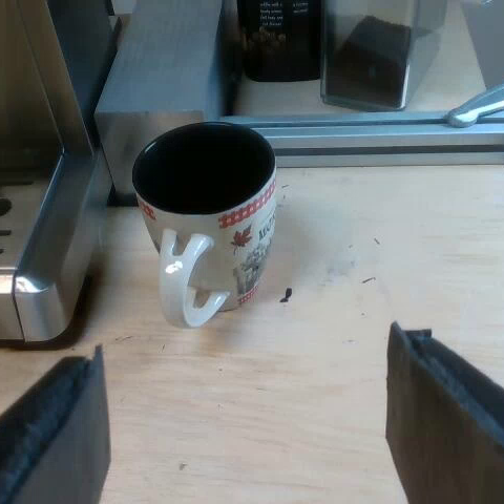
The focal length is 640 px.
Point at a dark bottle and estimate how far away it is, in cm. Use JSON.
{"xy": [279, 37], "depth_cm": 56.1}
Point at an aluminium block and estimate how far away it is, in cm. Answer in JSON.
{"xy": [156, 74], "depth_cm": 47.4}
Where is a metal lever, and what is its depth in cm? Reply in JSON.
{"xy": [492, 102], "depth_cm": 47.9}
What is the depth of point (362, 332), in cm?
39.9
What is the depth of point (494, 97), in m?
0.48
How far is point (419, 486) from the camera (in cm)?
10.6
